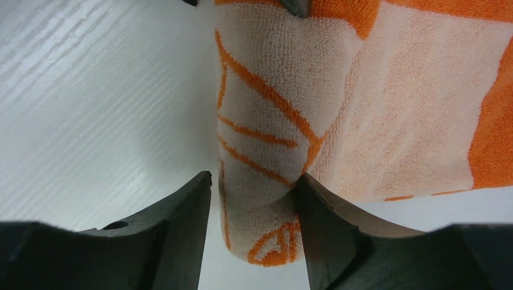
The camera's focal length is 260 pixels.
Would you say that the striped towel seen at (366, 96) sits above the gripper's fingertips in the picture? Yes.
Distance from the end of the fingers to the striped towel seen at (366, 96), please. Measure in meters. 0.083 m.
